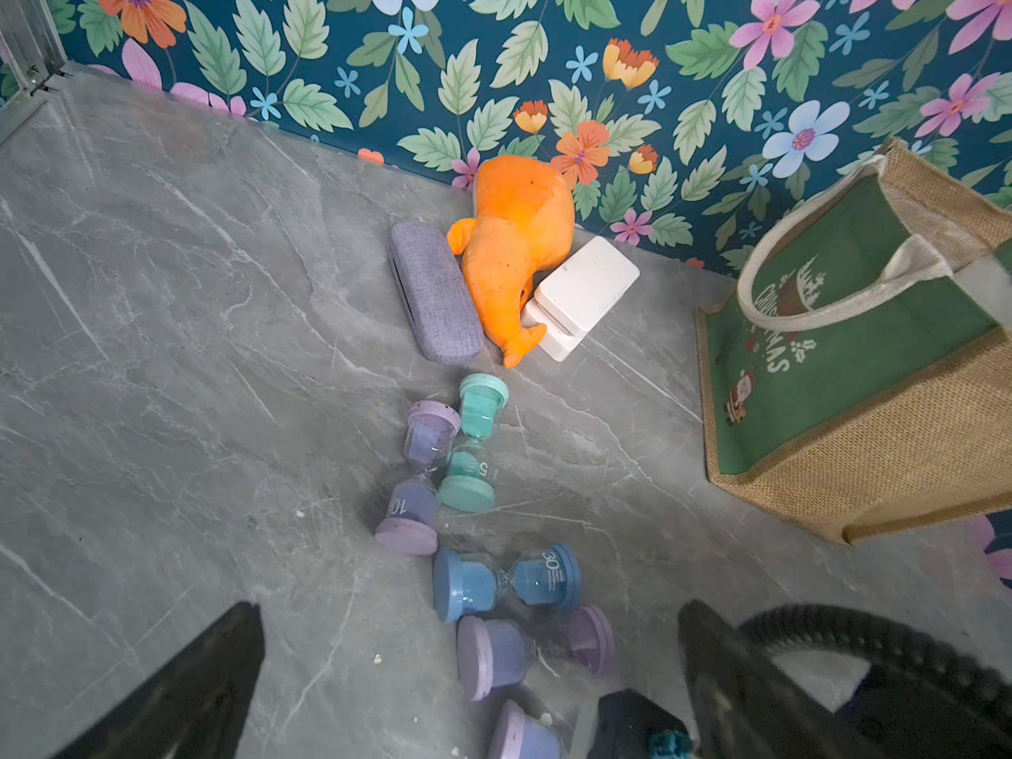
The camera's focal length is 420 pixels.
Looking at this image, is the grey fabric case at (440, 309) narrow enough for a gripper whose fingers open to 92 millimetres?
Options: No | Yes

Yes

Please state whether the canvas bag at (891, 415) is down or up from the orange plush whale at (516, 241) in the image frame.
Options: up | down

down

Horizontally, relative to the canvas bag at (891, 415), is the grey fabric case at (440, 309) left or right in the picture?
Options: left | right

left

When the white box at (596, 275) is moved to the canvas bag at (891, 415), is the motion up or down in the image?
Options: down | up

down

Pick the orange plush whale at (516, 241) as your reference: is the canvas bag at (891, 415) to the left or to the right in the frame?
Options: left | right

right

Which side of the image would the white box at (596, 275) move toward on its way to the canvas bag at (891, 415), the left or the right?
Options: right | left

right

